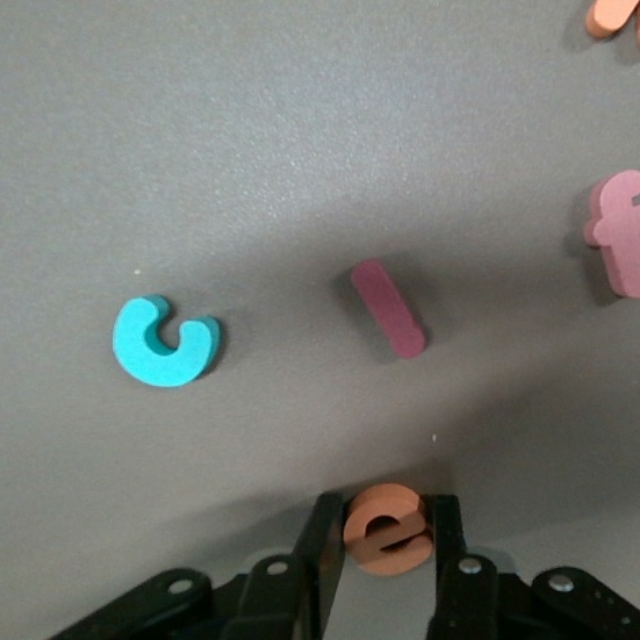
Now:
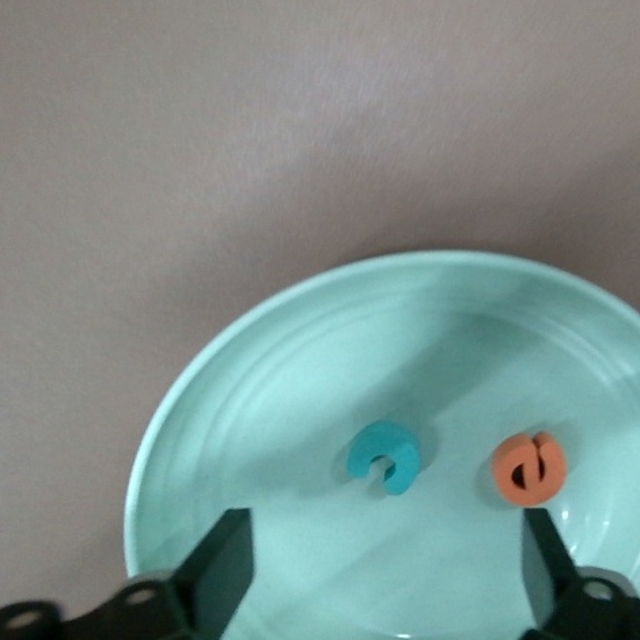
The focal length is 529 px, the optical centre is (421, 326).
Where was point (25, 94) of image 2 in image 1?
out of view
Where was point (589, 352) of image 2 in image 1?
out of view
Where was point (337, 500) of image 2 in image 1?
out of view
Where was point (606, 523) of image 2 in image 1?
out of view
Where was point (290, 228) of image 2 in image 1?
out of view
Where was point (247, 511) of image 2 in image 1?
on the gripper
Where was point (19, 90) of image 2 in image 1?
out of view
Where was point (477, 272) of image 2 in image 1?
out of view
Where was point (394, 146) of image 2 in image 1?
out of view
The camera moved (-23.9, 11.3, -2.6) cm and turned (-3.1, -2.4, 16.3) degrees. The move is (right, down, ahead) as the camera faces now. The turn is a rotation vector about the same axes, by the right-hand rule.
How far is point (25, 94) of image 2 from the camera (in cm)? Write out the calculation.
In image 1: out of view, so can't triangulate
Estimated depth ≈ 15.3 cm
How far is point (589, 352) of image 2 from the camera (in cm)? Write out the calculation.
In image 1: out of view, so can't triangulate
Estimated depth ≈ 17.3 cm
